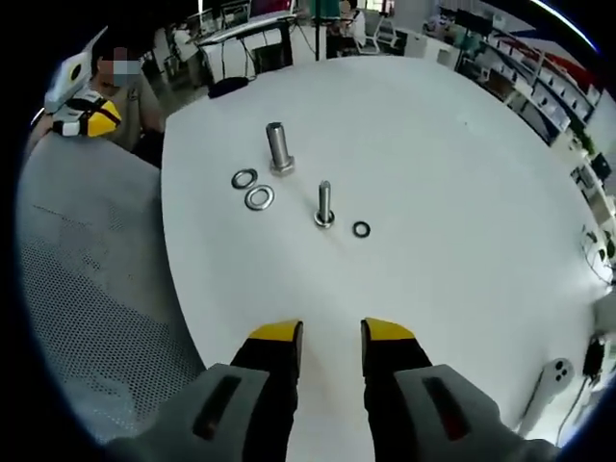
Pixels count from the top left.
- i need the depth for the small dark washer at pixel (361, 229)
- 207 mm
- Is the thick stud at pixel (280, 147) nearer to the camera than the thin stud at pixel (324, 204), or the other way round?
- the thin stud
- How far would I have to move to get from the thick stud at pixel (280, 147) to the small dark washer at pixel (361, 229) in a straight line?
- 125 mm
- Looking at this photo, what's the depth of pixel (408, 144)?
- 273 mm
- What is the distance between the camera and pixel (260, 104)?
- 341 mm
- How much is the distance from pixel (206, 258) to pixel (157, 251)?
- 96 mm
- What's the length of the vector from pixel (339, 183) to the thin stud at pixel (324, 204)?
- 67 mm
